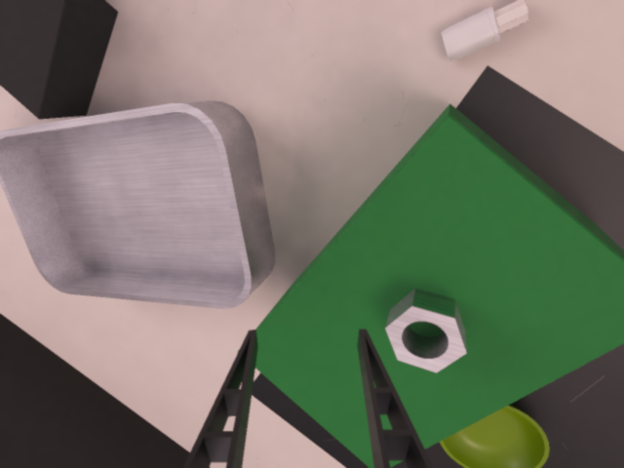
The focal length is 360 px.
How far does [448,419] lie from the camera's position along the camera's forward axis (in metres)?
0.199

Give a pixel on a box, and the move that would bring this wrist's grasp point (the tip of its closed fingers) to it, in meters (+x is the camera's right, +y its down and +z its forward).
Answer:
(463,252), offset (0.070, -0.031, 0.028)

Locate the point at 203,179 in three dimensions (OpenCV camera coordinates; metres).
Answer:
(-0.095, -0.047, 0.313)

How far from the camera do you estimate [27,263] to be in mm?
455

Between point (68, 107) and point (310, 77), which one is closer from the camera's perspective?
point (310, 77)

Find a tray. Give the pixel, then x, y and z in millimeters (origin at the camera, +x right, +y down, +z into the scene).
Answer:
[143,204], at (-162, -29, 347)

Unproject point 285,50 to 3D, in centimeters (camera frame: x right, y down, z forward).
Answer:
(-1.9, -12.9, 25.4)

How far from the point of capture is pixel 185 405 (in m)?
0.448

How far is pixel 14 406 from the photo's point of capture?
1.717 ft

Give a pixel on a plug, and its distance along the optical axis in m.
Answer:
[483,29], 0.201 m

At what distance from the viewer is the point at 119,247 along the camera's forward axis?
1.250 feet

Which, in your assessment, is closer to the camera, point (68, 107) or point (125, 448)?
point (68, 107)

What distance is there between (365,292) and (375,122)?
4.94 inches

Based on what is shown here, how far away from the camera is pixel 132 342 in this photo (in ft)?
1.442

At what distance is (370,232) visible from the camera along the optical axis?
0.175 meters

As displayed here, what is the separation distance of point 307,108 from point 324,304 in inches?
5.73

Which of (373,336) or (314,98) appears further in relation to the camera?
(314,98)

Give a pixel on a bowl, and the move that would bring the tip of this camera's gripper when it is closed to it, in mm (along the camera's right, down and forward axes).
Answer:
(499,442), offset (160, 137, 170)

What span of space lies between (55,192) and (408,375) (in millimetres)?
396

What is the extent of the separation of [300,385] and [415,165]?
15.4 cm

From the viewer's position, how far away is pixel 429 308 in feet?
0.532

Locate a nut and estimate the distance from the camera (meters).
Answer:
(421, 345), 0.179 meters
